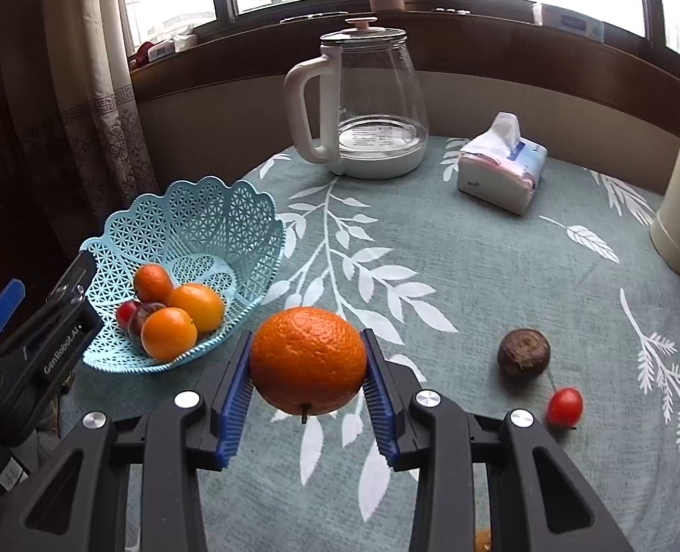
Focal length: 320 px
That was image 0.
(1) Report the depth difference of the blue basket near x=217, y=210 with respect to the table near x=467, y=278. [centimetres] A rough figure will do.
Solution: 4 centimetres
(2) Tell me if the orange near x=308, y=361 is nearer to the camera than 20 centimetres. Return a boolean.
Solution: true
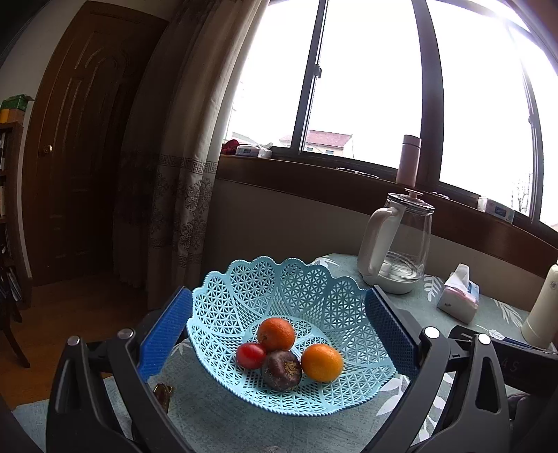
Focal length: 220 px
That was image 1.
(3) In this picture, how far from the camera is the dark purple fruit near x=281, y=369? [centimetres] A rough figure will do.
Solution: 15 centimetres
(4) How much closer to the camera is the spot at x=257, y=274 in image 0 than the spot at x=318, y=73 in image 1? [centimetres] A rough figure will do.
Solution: 50 centimetres
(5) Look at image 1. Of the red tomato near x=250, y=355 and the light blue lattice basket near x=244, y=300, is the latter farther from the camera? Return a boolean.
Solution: true
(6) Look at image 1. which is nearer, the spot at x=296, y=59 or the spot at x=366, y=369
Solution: the spot at x=366, y=369
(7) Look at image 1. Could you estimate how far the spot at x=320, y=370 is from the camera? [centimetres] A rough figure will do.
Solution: 16 centimetres
